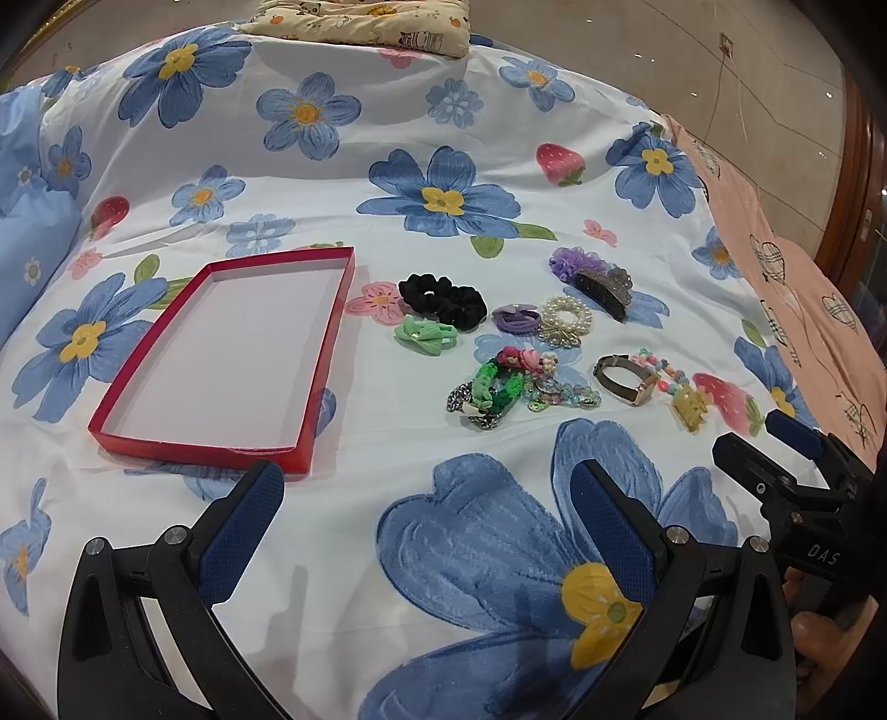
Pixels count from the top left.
Suppose the watch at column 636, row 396 gets packed so it sits right over the black scrunchie. In the photo, does the watch move left or right?
left
Which of the two gets the smaller horizontal pixel coordinate, the black scrunchie or the watch?
the black scrunchie
